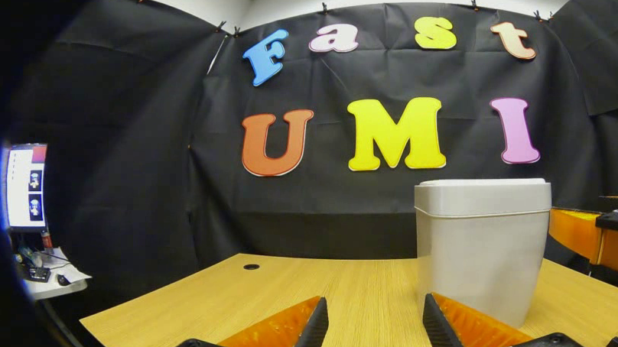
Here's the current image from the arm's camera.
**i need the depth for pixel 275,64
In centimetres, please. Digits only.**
97.9

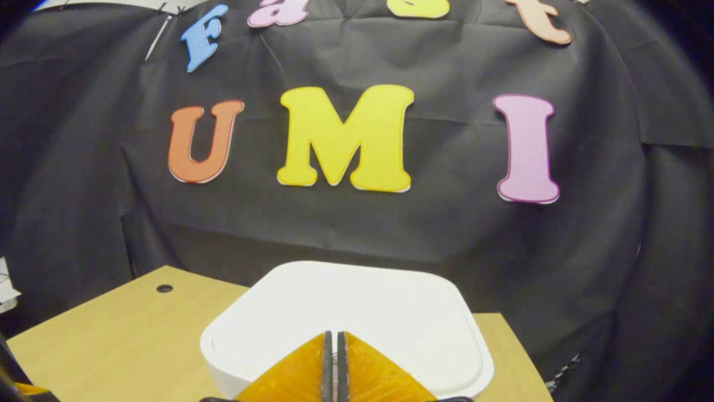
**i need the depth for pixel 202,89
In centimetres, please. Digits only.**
72.7

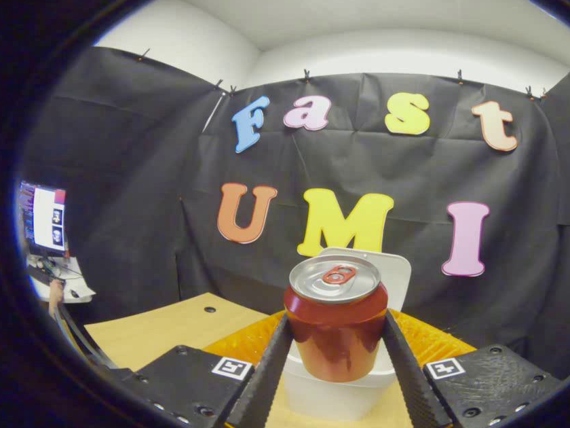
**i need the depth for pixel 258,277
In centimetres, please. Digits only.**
91.1

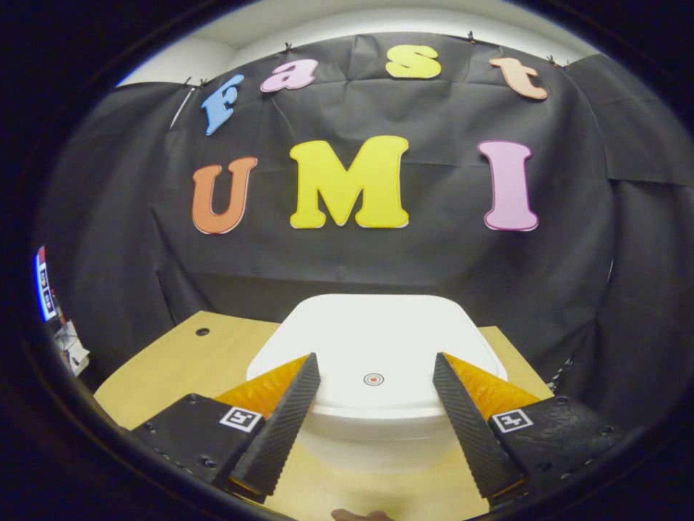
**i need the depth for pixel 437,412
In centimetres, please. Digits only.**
10.4

